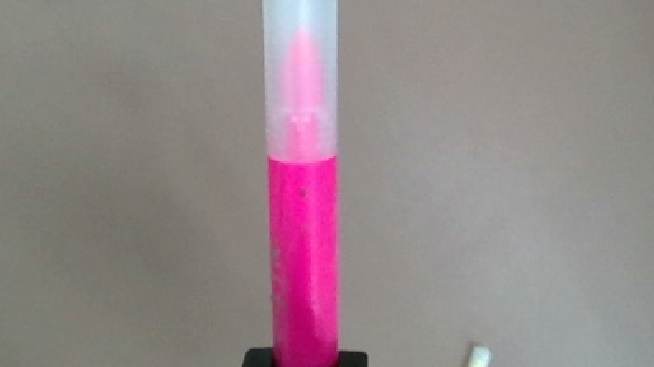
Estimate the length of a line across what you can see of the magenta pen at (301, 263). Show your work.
Physical size ≈ 1.4 cm
Endpoints: (270, 263), (336, 263)
Apparent size = 336 - 270 = 66 px
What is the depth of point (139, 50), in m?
0.42
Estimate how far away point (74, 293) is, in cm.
46.1
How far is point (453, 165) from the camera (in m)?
0.51
